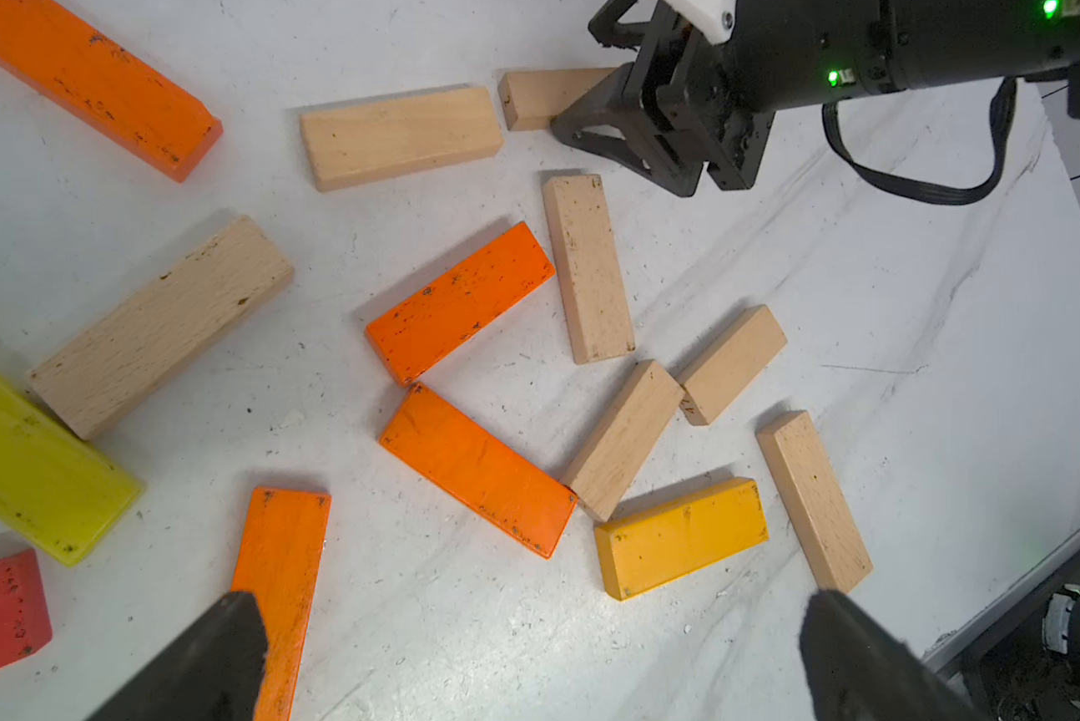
Q: Length of the orange bar located at column 455, row 307? (Unit: centimeters) No need to be exact. Digits only.
A: 9
Q: In the real world, how wide is the orange bar located at column 455, row 307? (Unit: centimeters) No need to be exact. Digits only.
A: 3
Q: What's the distance to the orange bar located at column 455, row 307 from the camera position? (Unit: centimeters) No need to be exact. Digits only.
A: 25
Q: Compute the depth of the orange block located at column 4, row 17 in camera coordinates. (Unit: centimeters) No need to be exact. Digits only.
A: 21
